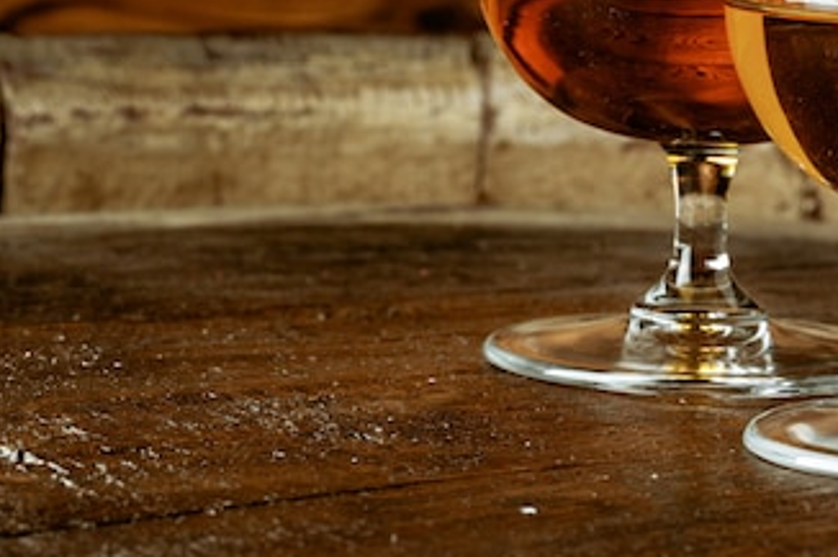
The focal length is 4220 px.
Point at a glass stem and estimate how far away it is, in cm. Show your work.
Pixel: (700, 281)
Endpoints: (697, 373), (700, 142)
Span in the image = sqrt((700 - 697)**2 + (373 - 142)**2) = 231 px
Physical span ~ 4.3 cm
Depth = focal length * physical span / span in the image = 4220 * 4.3 / 231 = 78.6 cm
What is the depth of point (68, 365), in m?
0.75
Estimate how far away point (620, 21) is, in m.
0.76
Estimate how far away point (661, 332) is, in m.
0.78
